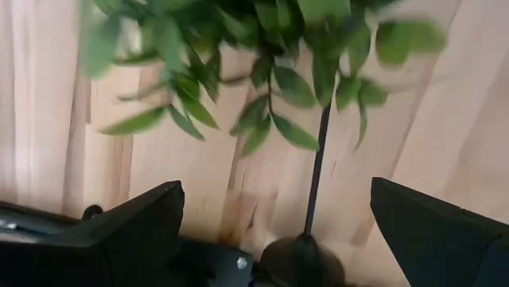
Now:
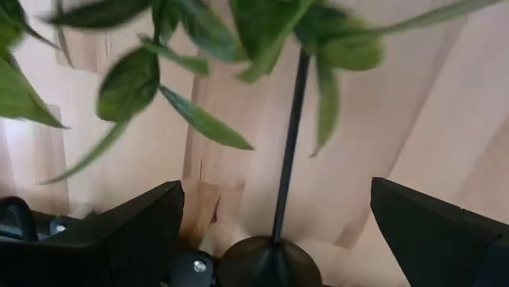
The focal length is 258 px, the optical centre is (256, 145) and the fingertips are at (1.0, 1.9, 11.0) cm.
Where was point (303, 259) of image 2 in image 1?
[330, 254]
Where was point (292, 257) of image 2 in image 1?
[321, 250]
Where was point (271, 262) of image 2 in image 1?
[304, 255]
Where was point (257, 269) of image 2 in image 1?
[293, 260]
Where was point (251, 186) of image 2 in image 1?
[282, 196]
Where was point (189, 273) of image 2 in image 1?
[233, 269]
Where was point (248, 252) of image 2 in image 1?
[284, 246]
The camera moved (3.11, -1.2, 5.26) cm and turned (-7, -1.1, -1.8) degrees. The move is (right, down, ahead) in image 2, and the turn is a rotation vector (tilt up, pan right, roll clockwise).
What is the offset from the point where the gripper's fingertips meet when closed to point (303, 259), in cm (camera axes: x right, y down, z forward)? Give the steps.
Match in image 1: (330, 254)
Lens distortion: small
With the camera's turn undone = (330, 254) rotated by (7, 1.1, 1.8) degrees = (329, 221)
Shift in y = 221 - 259 = -38 px
Pixels from centre = 221 - 145 = 76 px
Depth = (focal length × move down - pixels from centre × move ahead) / shift = (258 × (-1.2) - 76 × 5.26) / (-38) = (-309.6 - 399.76) / (-38) = -709.36 / (-38) = 18.7 cm
Right of the camera = (x - centre x) × depth / focal length = (303 - 256) × 18.7 / 258 = 3.4 cm
Down from the camera = (y - centre y) × depth / focal length = (259 - 145) × 18.7 / 258 = 8.3 cm
Offset = (right, down, depth) - fingertips = (3.4, 8.3, 18.7) - (1.0, 1.9, 11.0) = (2.4, 6.4, 7.7) cm
Is that point where the fingertips would close? no
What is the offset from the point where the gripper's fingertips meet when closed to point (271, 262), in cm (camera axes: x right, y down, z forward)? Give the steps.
Match in image 1: (304, 255)
Lens distortion: small
With the camera's turn undone = (304, 255) rotated by (7, 1.1, 1.8) degrees = (304, 221)
Shift in y = 221 - 262 = -41 px
Pixels from centre = 221 - 145 = 76 px
Depth = (focal length × move down - pixels from centre × move ahead) / shift = (258 × (-1.2) - 76 × 5.26) / (-41) = (-309.6 - 399.76) / (-41) = -709.36 / (-41) = 17.3 cm
Right of the camera = (x - centre x) × depth / focal length = (271 - 256) × 17.3 / 258 = 1.0 cm
Down from the camera = (y - centre y) × depth / focal length = (262 - 145) × 17.3 / 258 = 7.8 cm
Offset = (right, down, depth) - fingertips = (1.0, 7.8, 17.3) - (1.0, 1.9, 11.0) = (0.0, 5.9, 6.3) cm
Is that point where the fingertips would close? no
